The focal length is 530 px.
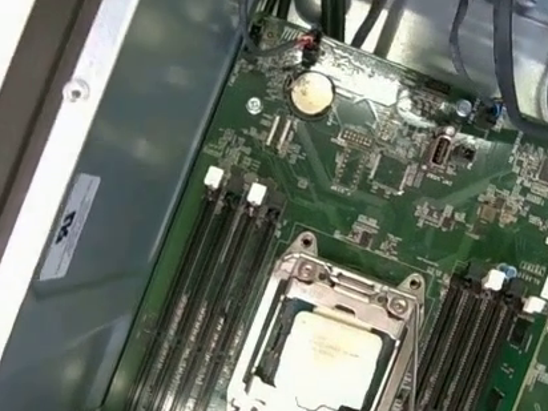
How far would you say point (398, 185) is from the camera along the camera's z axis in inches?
10.00

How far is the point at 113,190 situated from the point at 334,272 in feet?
0.384

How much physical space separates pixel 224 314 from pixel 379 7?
0.572 ft

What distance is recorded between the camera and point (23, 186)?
104mm

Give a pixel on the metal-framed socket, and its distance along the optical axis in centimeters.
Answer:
[395, 313], 24.4 centimeters

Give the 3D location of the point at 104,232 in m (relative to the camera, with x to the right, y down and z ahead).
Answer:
(-0.055, 0.009, 0.173)

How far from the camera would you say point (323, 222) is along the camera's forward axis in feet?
0.832

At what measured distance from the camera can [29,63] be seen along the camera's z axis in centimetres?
10.4

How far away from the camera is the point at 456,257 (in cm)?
25.1

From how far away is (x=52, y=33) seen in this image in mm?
104

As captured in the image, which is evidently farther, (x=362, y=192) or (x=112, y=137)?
(x=362, y=192)

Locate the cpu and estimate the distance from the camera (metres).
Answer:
(329,358), 0.241 metres

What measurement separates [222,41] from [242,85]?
2.9cm

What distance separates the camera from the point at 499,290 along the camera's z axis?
0.239m

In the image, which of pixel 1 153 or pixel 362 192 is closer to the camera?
pixel 1 153

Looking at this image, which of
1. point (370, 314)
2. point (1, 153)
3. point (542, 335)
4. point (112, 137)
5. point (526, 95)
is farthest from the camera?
point (526, 95)

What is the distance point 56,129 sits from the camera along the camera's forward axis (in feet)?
0.342

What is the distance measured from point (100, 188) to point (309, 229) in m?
0.120

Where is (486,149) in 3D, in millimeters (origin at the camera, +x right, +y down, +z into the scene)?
(104, -27, 254)
